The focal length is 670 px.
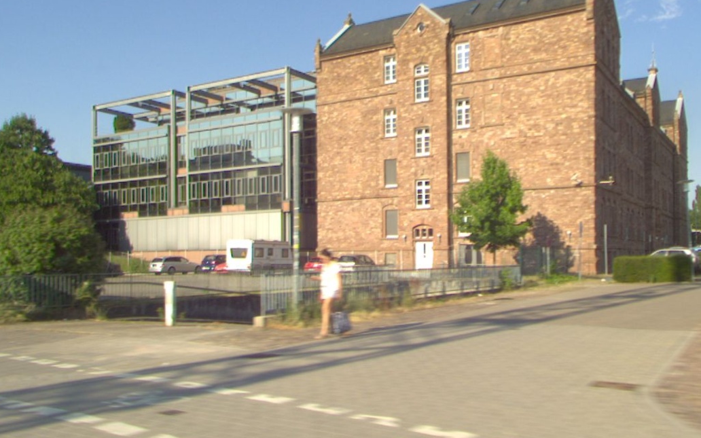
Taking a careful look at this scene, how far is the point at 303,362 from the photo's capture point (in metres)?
9.62

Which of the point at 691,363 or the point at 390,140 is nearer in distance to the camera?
the point at 691,363

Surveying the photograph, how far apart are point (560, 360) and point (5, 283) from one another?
1438 centimetres

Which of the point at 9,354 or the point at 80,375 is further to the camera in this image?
the point at 9,354

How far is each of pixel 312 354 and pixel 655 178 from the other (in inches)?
2470

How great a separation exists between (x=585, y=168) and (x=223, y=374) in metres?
39.1

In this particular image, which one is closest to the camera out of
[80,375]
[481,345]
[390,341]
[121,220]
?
[80,375]

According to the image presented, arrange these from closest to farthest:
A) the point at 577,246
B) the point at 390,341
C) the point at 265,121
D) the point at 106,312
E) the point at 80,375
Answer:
the point at 80,375 → the point at 390,341 → the point at 106,312 → the point at 577,246 → the point at 265,121

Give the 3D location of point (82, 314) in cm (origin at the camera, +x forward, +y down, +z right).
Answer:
(1788, 246, -711)

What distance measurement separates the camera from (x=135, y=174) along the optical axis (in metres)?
67.6

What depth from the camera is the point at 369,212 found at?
5260 centimetres

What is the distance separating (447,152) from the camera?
1914 inches

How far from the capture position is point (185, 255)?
208 feet

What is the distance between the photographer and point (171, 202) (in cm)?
6498

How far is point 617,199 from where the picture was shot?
1946 inches

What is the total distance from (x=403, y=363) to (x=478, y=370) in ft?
3.64

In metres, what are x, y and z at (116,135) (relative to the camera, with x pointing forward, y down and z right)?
(69.42, -8.13, -23.82)

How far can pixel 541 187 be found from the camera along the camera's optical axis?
4512cm

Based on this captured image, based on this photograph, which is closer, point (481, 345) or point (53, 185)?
point (481, 345)

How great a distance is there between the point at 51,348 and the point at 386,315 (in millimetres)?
8555

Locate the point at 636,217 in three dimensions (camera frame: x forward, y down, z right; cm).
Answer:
(5977, -12, 2598)

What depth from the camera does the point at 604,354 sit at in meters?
10.2

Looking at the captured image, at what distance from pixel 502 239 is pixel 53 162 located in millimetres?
49075
